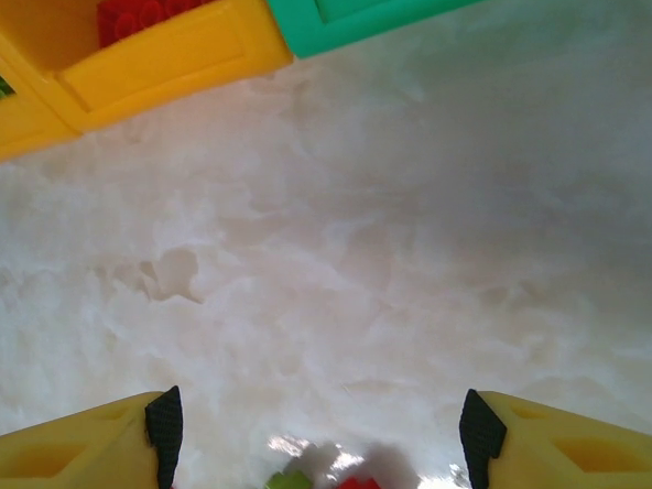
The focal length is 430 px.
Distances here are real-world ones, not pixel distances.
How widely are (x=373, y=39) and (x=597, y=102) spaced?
0.280ft

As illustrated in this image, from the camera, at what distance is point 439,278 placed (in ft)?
0.53

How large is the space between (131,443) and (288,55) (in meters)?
0.14

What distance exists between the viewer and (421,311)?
0.17 m

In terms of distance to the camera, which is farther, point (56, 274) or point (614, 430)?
point (56, 274)

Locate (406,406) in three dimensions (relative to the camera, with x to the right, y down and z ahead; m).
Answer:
(0.031, 0.063, 0.167)

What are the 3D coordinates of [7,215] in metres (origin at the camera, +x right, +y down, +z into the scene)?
(-0.212, -0.019, 0.281)

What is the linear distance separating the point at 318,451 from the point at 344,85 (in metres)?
0.15

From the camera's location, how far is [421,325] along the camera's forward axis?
0.17 metres

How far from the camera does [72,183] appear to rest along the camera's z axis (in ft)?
0.83

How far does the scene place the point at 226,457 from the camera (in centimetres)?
20.2

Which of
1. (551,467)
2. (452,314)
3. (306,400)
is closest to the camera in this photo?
(551,467)

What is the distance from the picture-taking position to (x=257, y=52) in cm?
15.8

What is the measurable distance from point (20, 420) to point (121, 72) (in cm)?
23.4

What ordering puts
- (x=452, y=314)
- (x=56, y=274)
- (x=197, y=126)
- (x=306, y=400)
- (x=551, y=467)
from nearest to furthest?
(x=551, y=467) → (x=452, y=314) → (x=306, y=400) → (x=197, y=126) → (x=56, y=274)

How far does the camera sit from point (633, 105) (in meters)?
0.14

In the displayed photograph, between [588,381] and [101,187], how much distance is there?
248 mm

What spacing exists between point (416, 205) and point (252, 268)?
7.9 centimetres

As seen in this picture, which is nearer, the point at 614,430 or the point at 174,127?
the point at 614,430

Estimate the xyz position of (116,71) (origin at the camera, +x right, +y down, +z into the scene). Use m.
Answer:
(-0.088, -0.073, 0.180)

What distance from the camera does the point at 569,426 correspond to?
7.2cm

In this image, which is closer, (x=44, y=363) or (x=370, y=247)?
(x=370, y=247)

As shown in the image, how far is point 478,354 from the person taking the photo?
0.512 feet
